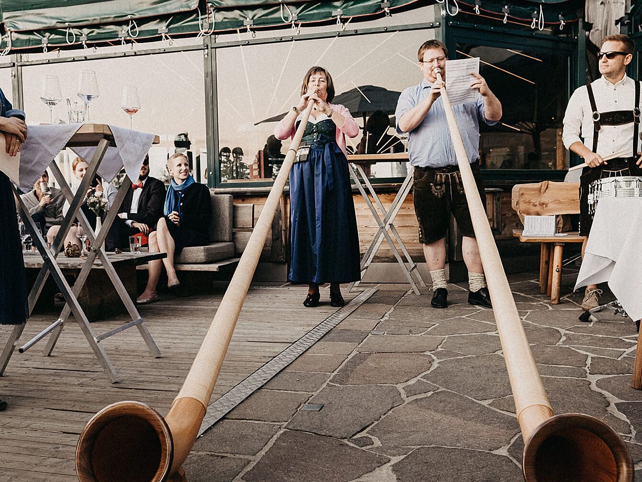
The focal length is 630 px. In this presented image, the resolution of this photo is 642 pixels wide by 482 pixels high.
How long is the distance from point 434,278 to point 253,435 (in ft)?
9.40

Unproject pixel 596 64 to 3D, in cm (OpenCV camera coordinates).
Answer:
(292, -186, 686)

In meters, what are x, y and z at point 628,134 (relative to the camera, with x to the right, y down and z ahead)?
(1.92, -0.66, 4.04)

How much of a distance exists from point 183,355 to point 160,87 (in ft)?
15.0

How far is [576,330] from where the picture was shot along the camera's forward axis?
3.73 m

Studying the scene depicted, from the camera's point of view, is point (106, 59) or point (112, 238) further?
point (106, 59)

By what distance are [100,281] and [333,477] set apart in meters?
3.14

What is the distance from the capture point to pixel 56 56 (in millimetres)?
7138

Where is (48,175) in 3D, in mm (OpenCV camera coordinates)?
(-3107, -743, 7155)

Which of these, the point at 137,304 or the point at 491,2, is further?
the point at 491,2

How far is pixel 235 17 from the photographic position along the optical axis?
20.9 feet

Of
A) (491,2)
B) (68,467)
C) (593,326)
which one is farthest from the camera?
(491,2)

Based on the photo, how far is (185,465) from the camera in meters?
1.83

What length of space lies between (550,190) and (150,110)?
4.41 meters

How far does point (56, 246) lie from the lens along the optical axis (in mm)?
2818

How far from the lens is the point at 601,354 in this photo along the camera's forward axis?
3.14 meters

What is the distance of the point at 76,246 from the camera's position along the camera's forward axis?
4.51 meters

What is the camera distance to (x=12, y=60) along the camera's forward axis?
7.23 m

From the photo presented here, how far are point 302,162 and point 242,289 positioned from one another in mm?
2902

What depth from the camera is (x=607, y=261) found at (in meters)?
2.34

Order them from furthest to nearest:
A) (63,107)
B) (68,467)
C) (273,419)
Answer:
1. (63,107)
2. (273,419)
3. (68,467)

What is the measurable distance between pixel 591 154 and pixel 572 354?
58.8 inches
